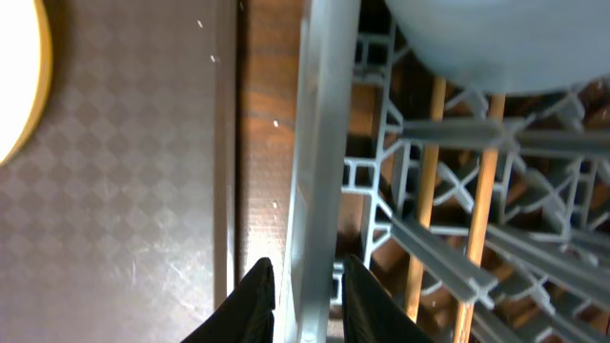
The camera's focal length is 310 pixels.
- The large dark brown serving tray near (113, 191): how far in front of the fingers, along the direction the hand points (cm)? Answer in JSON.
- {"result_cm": 9.0}
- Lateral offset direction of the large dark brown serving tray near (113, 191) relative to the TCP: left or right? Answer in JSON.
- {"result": "left"}
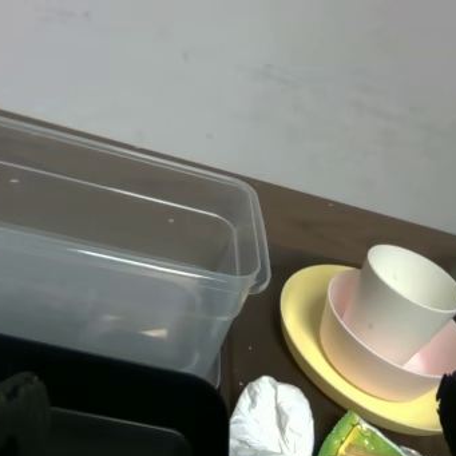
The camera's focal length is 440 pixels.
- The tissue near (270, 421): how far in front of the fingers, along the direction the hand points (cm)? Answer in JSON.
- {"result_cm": 11.0}
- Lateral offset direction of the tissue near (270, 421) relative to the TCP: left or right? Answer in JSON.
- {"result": "right"}
